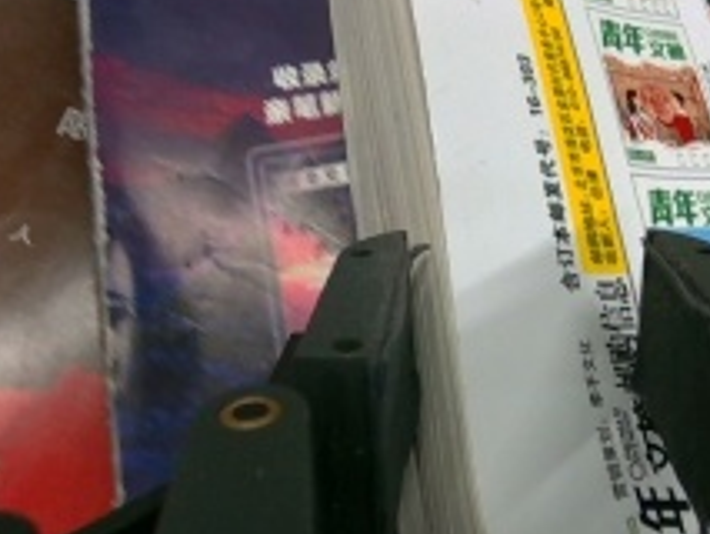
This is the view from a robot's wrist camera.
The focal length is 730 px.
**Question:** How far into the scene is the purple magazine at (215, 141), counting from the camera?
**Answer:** About 12.2 cm.

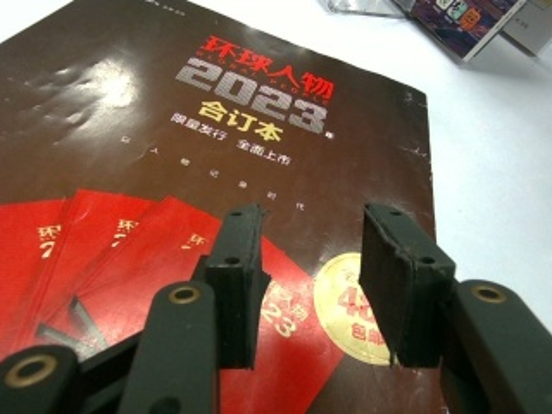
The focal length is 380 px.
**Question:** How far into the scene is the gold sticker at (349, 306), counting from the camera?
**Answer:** About 13.7 cm.

